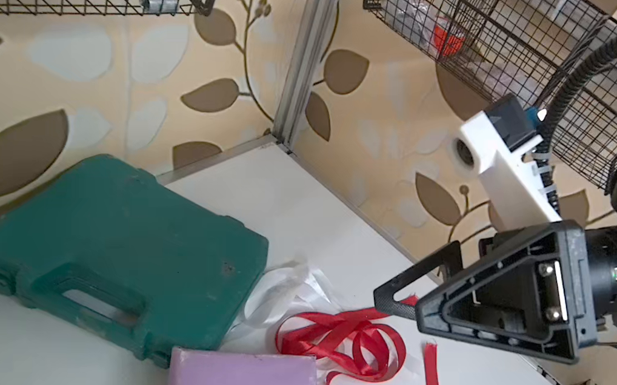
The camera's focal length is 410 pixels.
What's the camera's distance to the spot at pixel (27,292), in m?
About 0.442m

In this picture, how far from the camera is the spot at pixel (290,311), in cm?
About 53.8cm

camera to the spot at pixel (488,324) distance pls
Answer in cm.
About 19.5cm

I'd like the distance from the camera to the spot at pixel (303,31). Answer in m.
About 0.744m

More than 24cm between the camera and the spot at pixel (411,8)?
Yes

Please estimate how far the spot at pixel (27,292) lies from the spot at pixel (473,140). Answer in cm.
About 43.8cm

